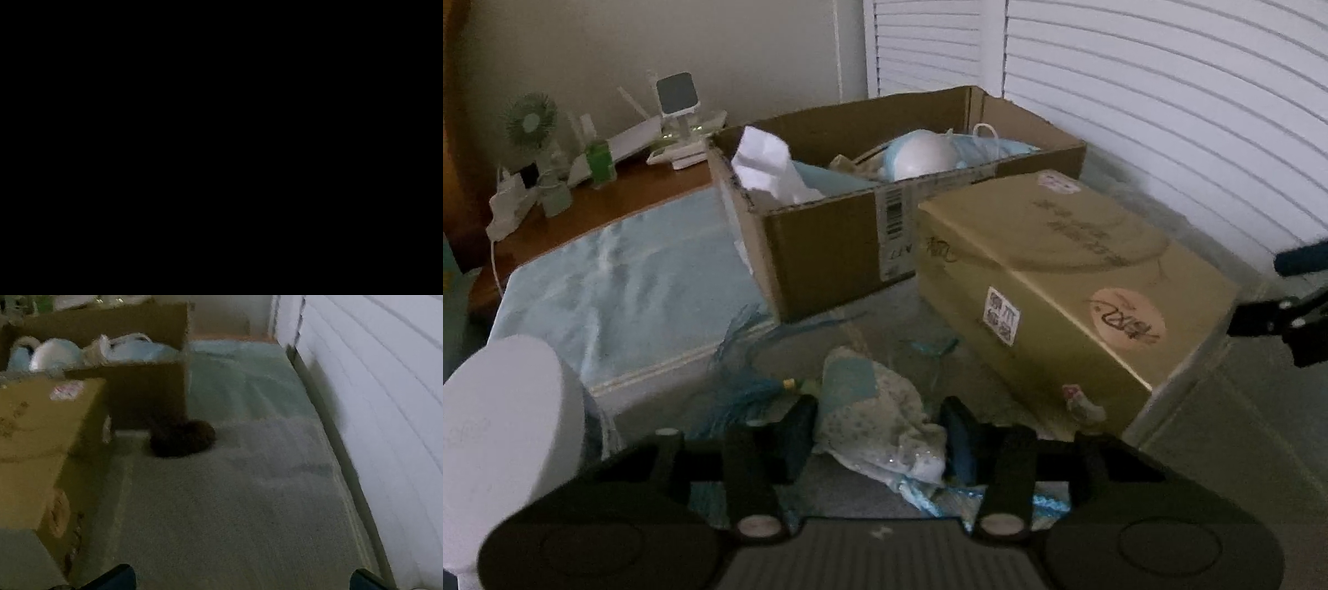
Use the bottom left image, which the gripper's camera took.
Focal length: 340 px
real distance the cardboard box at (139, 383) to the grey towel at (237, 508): 11.4 cm
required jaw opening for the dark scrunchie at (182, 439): 4.7 cm
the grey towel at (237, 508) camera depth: 19.8 cm
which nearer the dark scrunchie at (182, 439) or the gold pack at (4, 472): the gold pack
